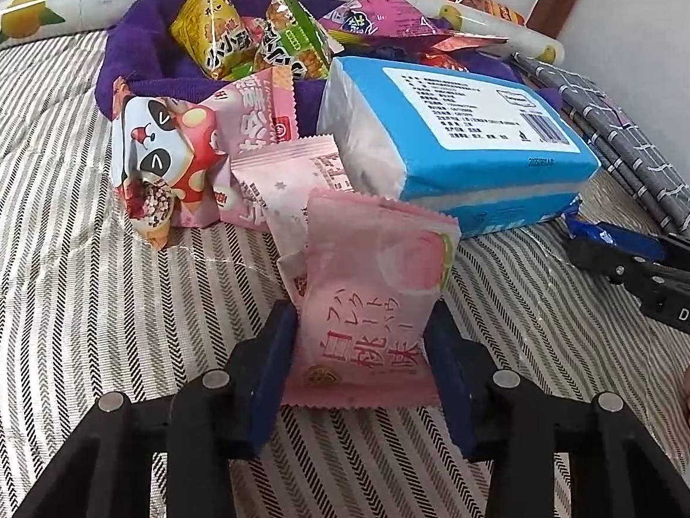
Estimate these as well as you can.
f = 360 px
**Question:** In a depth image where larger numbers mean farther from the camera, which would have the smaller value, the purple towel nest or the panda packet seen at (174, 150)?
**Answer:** the panda packet

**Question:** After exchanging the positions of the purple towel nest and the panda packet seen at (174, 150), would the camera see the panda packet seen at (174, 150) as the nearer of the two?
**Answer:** no

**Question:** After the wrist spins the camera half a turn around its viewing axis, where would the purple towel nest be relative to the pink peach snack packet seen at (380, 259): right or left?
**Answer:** right

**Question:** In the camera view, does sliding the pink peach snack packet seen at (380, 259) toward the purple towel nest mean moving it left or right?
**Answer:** left

